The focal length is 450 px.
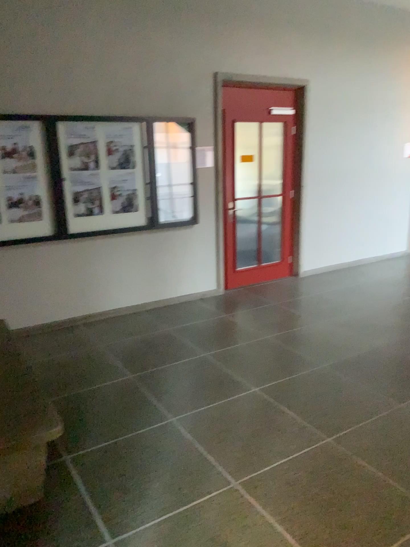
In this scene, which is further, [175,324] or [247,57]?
[247,57]

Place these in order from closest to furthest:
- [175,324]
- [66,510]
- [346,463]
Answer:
[66,510] → [346,463] → [175,324]

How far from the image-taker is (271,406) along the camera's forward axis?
303 cm

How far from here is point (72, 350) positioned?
12.9 feet

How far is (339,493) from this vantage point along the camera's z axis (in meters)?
2.23

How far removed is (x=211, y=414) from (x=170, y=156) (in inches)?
113

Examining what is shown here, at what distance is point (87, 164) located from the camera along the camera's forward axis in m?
4.38

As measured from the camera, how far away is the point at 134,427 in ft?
9.22

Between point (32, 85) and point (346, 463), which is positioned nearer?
point (346, 463)

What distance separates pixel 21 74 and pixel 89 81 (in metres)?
0.60

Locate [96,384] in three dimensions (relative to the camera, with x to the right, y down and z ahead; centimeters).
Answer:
(-79, 86, 333)

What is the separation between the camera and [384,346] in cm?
389

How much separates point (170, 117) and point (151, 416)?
3088 millimetres

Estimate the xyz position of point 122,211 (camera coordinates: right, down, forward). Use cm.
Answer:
(-84, -57, 466)

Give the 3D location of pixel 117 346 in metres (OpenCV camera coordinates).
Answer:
(-0.77, 0.70, 4.02)

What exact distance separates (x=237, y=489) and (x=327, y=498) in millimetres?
436

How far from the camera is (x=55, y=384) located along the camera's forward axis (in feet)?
10.8

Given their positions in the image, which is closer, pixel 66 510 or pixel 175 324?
pixel 66 510

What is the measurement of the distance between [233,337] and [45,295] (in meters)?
1.86

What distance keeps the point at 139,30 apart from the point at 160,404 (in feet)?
11.4

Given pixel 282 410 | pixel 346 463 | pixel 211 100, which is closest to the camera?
pixel 346 463

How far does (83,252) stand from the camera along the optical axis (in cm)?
454

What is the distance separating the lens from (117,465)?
2.47m
